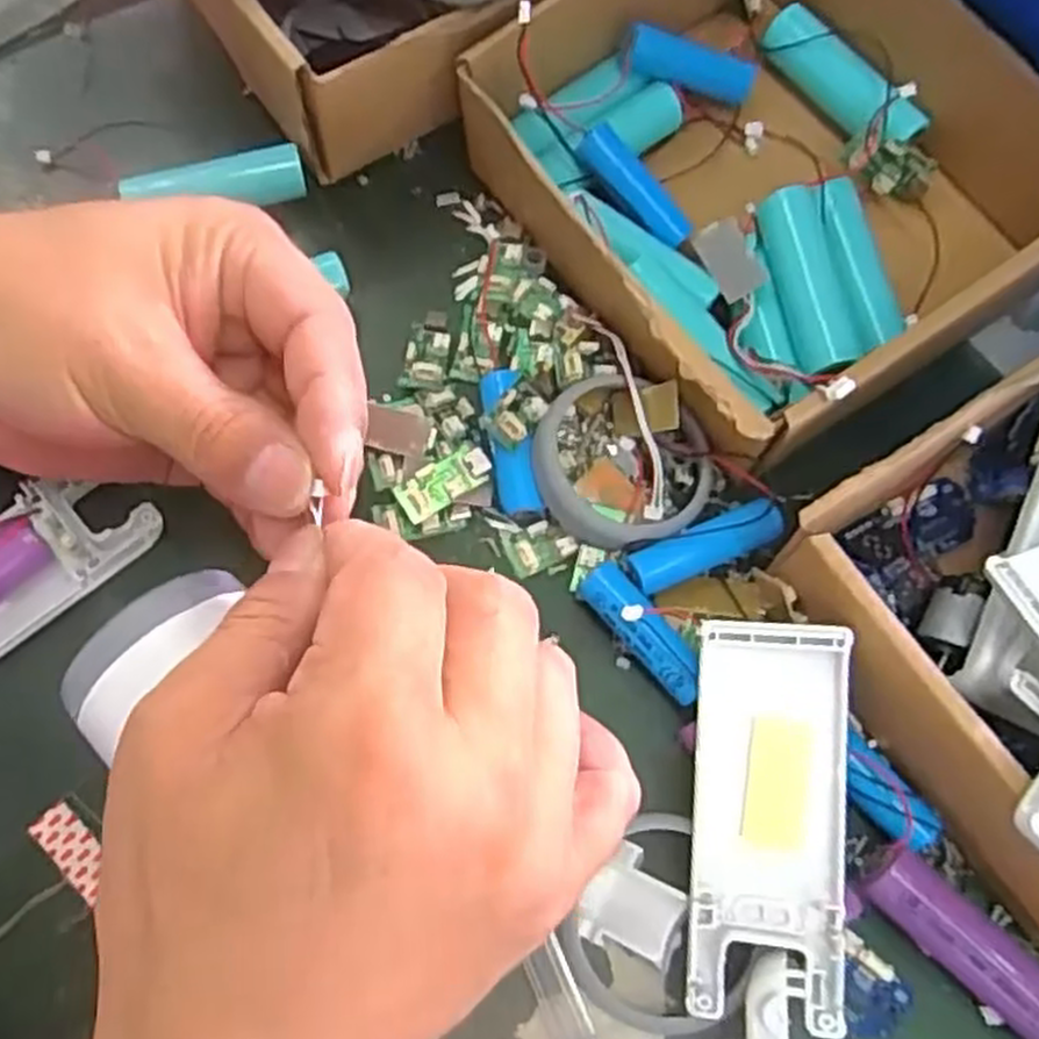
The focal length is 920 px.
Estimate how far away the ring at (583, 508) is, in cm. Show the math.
Edges: (547, 405), (687, 528)
True size ≈ 5.9 cm
Apparent size = √((687 - 547)² + (528 - 405)²) = 186 px
Depth = focal length × true size / apparent size = 920 × 5.9 / 186 = 29.2 cm
